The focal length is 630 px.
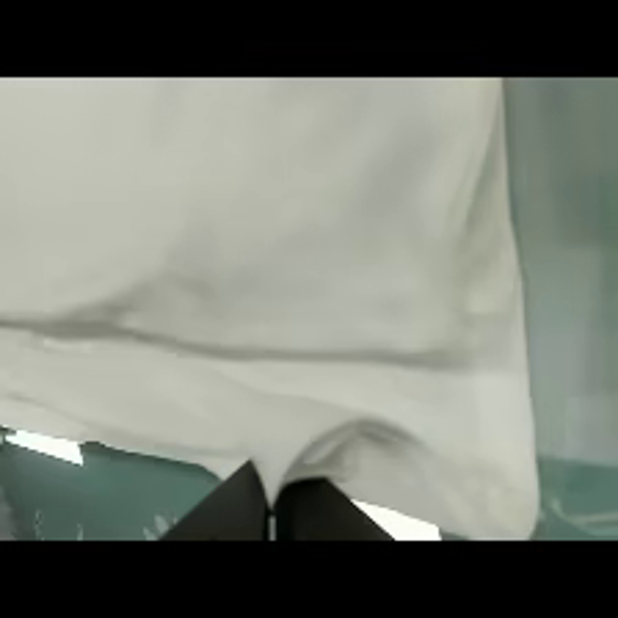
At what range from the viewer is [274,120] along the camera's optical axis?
22.5cm

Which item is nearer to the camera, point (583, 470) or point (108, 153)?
point (583, 470)

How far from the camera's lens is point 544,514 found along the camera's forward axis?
21.5 centimetres

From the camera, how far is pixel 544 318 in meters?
0.19

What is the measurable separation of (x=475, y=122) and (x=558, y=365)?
0.254 feet

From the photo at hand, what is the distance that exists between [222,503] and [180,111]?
167 millimetres

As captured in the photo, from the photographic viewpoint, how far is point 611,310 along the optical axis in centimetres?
17.9

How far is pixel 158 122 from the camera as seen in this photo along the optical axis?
10.25 inches

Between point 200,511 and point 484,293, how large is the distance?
117 millimetres

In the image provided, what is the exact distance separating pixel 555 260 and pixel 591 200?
20mm

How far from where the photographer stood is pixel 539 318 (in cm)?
19.4

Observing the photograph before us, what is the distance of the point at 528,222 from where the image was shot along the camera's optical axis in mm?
186

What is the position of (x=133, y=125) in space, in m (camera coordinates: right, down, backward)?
(-0.057, -0.093, -0.270)

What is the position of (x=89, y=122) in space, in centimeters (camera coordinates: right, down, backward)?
(-8.0, -9.9, -28.4)

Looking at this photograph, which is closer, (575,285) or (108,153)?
(575,285)

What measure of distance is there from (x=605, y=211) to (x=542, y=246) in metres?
0.02

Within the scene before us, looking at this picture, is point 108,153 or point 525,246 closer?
point 525,246

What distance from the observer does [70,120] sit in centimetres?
29.0

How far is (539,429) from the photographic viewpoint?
8.13 inches

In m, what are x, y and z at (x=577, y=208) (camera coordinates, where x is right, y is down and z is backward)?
(0.086, -0.037, -0.176)

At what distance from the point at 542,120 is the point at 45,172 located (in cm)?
22.7
